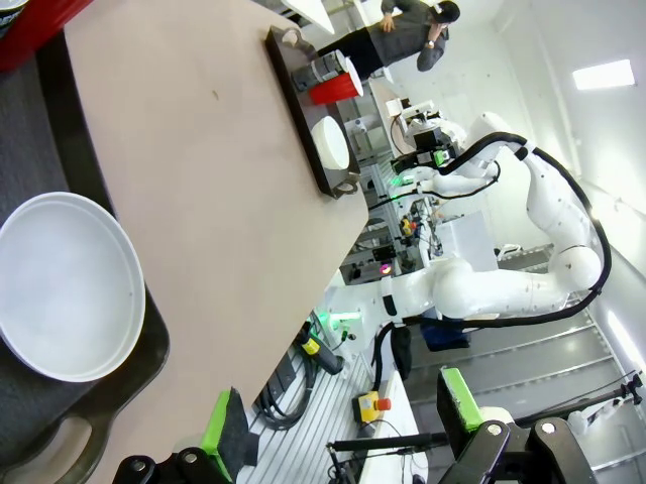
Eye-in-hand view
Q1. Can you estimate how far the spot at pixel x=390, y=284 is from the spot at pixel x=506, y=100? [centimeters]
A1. about 432.8 cm

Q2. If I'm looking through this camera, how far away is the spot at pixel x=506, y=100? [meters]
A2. about 3.996 m

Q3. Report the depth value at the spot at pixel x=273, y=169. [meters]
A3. about 0.577 m

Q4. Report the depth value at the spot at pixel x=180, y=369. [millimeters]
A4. about 315 mm

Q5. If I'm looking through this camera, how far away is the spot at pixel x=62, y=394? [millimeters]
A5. about 196 mm

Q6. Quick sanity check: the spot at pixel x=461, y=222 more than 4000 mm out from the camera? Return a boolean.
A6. false

